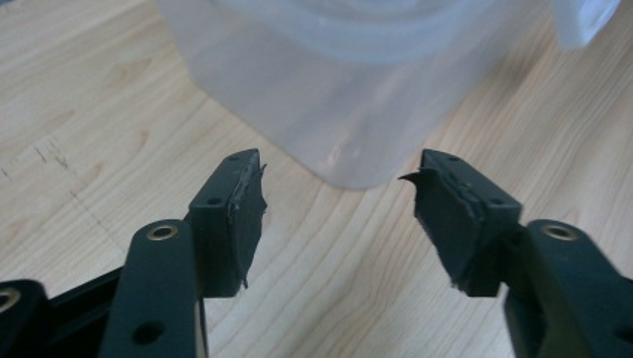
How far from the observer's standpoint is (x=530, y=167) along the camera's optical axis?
0.19m

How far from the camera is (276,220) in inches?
6.82

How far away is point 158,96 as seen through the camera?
0.23 meters

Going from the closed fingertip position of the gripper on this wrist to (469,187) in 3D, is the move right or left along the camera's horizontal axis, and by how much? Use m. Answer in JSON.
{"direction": "right", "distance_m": 0.029}

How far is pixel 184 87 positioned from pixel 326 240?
6.07 inches

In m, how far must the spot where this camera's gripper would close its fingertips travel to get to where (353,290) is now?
0.07

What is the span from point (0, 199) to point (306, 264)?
0.596ft

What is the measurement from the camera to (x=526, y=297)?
6.8cm

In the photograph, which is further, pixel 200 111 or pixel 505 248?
pixel 200 111

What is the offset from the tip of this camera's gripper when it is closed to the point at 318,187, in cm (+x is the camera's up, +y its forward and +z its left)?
(-0.3, 7.2, 0.9)

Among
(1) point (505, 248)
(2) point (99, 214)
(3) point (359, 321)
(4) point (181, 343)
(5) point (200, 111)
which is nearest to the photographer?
(4) point (181, 343)

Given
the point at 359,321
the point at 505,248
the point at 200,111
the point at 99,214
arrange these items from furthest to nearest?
the point at 200,111, the point at 99,214, the point at 359,321, the point at 505,248

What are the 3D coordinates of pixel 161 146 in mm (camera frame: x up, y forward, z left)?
(20, 202, 97)

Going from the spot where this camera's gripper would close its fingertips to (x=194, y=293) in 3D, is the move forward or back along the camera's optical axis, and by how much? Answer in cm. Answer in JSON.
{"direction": "back", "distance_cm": 5.3}

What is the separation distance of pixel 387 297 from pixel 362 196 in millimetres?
55

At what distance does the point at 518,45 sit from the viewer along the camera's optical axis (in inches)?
9.72

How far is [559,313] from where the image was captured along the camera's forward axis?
5.4 cm

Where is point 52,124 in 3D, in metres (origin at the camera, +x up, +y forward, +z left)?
(0.037, 0.216, 0.177)

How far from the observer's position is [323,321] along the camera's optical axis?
5.74 inches

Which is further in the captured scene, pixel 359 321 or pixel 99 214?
pixel 99 214

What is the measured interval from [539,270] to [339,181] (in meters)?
0.13

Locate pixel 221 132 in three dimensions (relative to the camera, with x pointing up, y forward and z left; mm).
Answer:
(30, 207, 61)

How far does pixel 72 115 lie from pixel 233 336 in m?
0.19

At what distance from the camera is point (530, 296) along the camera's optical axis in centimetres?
6.7

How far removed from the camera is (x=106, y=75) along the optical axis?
0.793 ft

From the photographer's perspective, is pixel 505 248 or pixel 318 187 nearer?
pixel 505 248

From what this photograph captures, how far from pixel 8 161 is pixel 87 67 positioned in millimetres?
90
